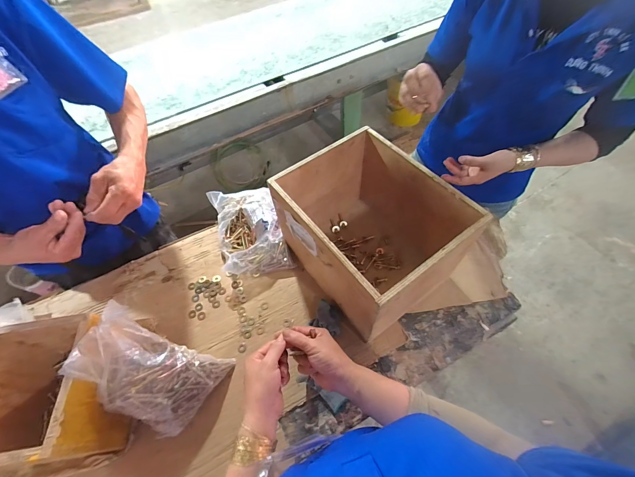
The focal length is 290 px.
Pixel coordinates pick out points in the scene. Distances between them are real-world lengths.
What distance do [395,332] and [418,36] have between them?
1.756 meters

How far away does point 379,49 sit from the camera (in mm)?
1664

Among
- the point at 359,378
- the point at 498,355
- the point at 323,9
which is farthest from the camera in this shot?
the point at 323,9

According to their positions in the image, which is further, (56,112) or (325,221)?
(325,221)

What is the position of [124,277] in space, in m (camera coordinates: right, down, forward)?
(-0.512, 0.103, 0.759)

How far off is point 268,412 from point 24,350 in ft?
1.734

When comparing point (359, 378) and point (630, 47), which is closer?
point (359, 378)

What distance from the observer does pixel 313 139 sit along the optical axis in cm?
231.3

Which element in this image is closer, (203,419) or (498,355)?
(203,419)

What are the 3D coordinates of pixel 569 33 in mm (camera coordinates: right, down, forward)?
(453, -368, 515)

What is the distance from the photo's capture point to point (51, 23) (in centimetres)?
48.7

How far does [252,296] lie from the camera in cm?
69.6

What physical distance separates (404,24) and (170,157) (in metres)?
1.603

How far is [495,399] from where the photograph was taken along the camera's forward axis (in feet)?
4.186

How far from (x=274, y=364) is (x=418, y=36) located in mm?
1940

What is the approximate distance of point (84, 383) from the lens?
0.474m

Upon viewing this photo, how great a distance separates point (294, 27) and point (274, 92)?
87.9 cm

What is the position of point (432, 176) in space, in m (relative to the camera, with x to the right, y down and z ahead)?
(0.218, -0.117, 0.541)

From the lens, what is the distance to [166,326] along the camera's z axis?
2.183 feet

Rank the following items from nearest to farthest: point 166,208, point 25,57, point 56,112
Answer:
1. point 25,57
2. point 56,112
3. point 166,208

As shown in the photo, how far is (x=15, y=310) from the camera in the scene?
2.213 feet

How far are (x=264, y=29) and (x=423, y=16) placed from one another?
3.583 ft

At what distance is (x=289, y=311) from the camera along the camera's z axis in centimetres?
67.4
